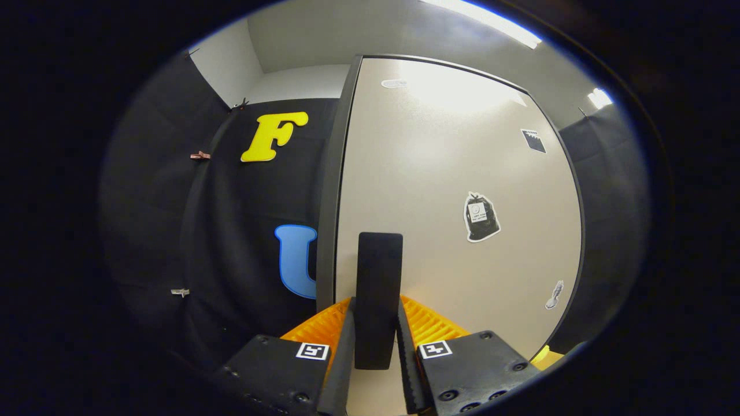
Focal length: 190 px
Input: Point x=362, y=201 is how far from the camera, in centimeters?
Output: 16.4 cm.
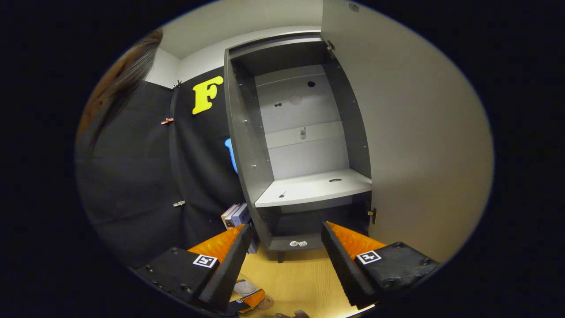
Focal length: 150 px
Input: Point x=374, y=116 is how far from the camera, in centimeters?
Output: 25.5 cm.
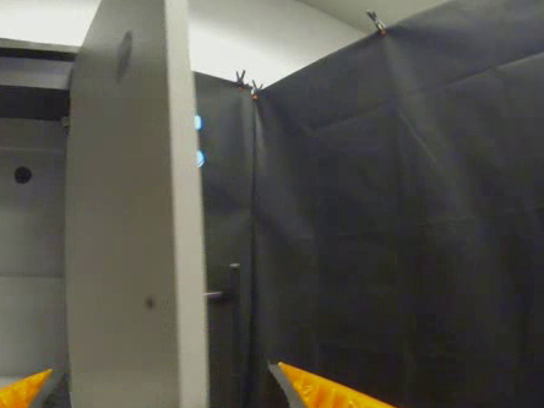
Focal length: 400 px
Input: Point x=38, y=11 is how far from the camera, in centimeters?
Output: 125.2 cm.
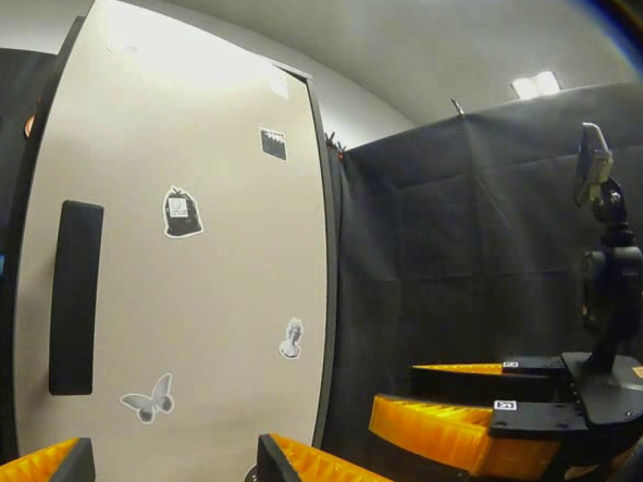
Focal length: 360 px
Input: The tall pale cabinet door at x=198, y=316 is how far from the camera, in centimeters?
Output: 33.9 cm.
